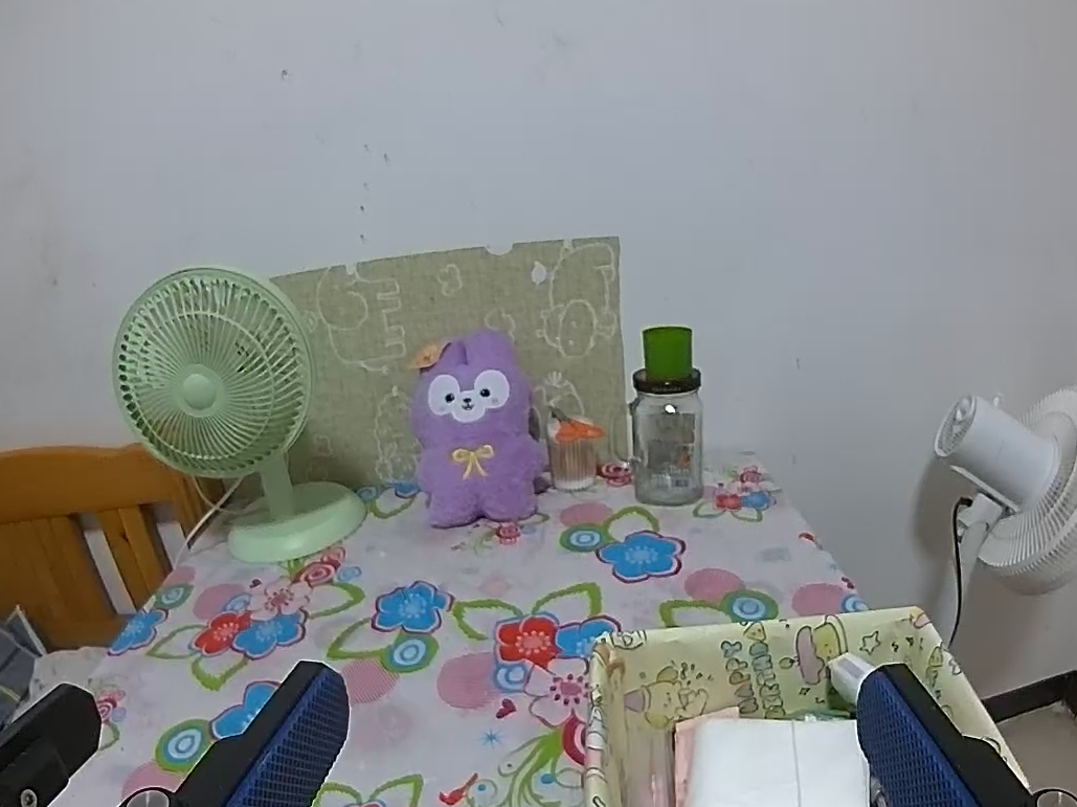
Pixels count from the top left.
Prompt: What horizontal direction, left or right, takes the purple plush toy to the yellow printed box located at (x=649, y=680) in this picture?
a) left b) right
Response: b

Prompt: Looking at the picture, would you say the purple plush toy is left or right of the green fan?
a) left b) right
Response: b

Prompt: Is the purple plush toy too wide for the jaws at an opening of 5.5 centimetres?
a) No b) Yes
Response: b

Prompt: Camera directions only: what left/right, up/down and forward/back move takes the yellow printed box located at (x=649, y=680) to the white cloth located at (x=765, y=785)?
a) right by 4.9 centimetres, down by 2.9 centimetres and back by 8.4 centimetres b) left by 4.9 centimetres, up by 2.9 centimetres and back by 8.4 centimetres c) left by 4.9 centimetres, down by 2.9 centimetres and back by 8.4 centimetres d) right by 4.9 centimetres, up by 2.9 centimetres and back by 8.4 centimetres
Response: a

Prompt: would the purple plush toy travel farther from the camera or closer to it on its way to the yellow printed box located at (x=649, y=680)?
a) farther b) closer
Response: b

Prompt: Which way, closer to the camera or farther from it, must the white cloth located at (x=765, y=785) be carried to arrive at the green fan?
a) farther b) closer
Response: a

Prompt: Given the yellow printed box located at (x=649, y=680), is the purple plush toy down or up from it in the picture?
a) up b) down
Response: a

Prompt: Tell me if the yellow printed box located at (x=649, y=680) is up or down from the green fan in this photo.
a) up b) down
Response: b

